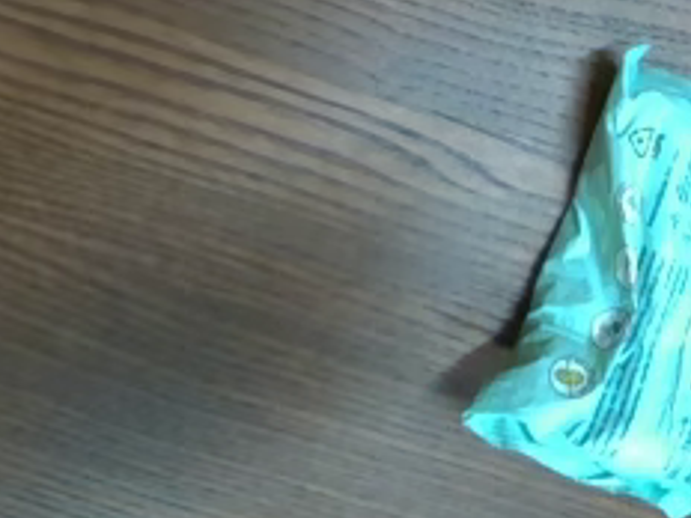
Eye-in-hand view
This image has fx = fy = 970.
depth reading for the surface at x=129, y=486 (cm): 30.2
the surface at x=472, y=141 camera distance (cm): 29.1
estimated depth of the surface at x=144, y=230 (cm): 29.1
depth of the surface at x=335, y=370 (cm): 29.9
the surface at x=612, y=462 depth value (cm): 26.7
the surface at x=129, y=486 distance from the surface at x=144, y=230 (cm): 8.0
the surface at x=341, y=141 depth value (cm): 28.9
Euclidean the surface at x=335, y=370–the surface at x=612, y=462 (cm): 8.7
